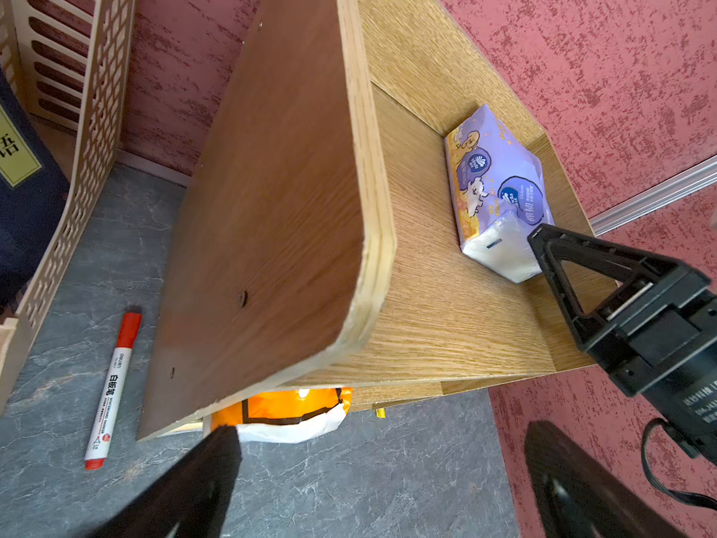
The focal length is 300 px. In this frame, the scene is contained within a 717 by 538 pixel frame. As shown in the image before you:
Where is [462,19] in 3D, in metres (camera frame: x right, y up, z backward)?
(0.118, 0.264, -0.329)

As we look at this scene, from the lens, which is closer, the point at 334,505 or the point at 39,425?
the point at 39,425

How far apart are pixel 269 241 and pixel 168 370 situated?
20.5 centimetres

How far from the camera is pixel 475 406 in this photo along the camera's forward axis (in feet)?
2.310

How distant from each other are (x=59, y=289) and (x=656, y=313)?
52.4cm

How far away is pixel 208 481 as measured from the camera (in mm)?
83

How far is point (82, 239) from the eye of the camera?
1.264 ft

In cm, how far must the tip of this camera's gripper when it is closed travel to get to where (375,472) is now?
47.1

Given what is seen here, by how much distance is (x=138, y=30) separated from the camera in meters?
0.342

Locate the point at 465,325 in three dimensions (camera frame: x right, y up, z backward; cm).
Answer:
(8.3, -4.1, -22.7)

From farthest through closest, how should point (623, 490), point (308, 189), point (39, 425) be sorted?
point (39, 425), point (308, 189), point (623, 490)

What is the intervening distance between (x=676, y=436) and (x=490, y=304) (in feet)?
0.448

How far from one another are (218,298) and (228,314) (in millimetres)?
24

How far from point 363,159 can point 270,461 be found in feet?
1.432

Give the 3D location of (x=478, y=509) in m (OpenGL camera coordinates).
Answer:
(0.242, -0.452, -0.590)

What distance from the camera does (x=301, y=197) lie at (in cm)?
10.6

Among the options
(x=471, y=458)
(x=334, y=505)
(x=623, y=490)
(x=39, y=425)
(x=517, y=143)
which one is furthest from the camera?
(x=471, y=458)

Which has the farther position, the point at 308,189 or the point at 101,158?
the point at 101,158

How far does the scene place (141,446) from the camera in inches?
13.56

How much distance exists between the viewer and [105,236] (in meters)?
0.400

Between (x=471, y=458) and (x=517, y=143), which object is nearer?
(x=517, y=143)

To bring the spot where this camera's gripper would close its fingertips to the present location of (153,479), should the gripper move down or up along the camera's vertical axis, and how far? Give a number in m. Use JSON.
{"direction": "down", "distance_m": 0.158}

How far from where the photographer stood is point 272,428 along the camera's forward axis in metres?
0.199

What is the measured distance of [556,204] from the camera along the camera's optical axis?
12.82 inches

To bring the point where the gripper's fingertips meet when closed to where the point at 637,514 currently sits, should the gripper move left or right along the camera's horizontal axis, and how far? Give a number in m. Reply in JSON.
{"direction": "right", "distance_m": 0.047}

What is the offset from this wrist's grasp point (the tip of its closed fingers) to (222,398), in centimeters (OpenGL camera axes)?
(-6.7, -0.3, -4.3)

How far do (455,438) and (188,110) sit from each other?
28.27 inches
